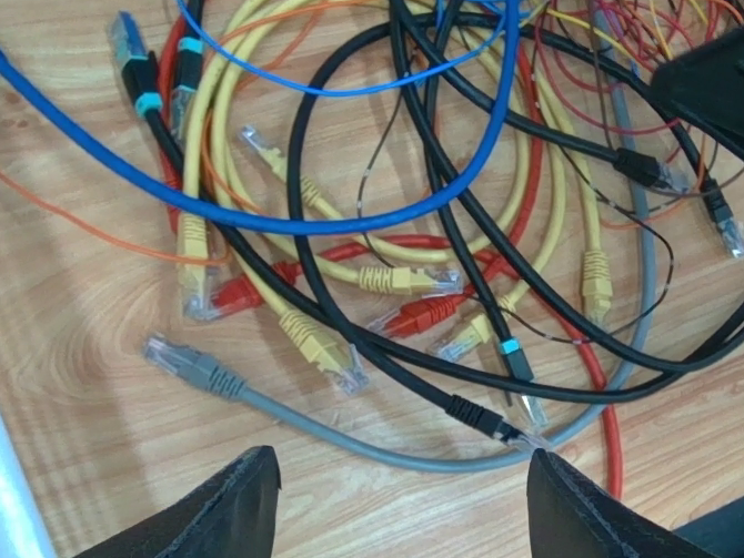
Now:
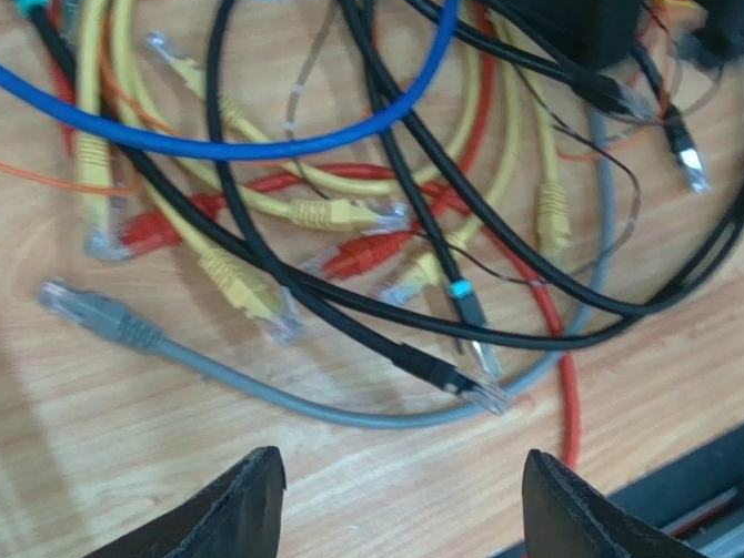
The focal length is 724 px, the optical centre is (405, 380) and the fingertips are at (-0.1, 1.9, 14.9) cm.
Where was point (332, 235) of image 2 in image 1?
[394, 298]
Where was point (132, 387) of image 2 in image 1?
[217, 430]
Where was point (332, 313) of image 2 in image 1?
[393, 367]
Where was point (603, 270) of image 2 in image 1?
[644, 329]
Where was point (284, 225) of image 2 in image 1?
[353, 290]
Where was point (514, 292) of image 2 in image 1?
[560, 349]
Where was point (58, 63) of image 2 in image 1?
[167, 155]
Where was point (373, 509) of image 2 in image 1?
[427, 546]
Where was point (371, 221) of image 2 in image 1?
[429, 286]
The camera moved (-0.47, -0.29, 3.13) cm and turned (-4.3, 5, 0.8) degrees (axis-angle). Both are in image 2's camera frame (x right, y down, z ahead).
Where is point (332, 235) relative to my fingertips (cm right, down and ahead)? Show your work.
Same point in image 1: (394, 298)
Lens distortion: small
With the camera's turn undone = (394, 298) rotated by (4.3, -5, -0.8) degrees = (328, 242)
Parallax in y = 242 - 235 = 7 px, too small to triangulate
Depth by eye ≈ 29.1 cm
Right of the camera = (x - centre x) · depth / focal length = (332 - 405) · 29.1 / 724 = -2.9 cm
Down from the camera = (y - centre y) · depth / focal length = (235 - 380) · 29.1 / 724 = -5.8 cm
From the fingertips = (right, down, depth) - fingertips = (-2.9, -5.8, 29.1) - (-0.1, 1.9, 14.9) = (-2.8, -7.7, 14.2) cm
Would closing now pinch that exact spot? no
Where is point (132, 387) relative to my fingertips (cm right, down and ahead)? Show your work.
Same point in image 1: (217, 430)
Lens distortion: small
With the camera's turn undone = (217, 430) rotated by (4.3, -5, -0.8) degrees = (149, 379)
Parallax in x = 149 - 132 = 17 px
Pixels from centre = 149 - 405 = -256 px
Depth = (focal length · move right - pixels from centre · move ahead) / parallax = (724 · (-0.47) - (-256) · 3.13) / 17 = (-340.28 - (-801.28)) / 17 = 461 / 17 = 27.1 cm
Right of the camera = (x - centre x) · depth / focal length = (132 - 405) · 27.1 / 724 = -10.2 cm
Down from the camera = (y - centre y) · depth / focal length = (387 - 380) · 27.1 / 724 = 0.3 cm
From the fingertips = (right, down, depth) - fingertips = (-10.2, 0.3, 27.1) - (-0.1, 1.9, 14.9) = (-10.1, -1.6, 12.2) cm
Would closing now pinch that exact spot? no
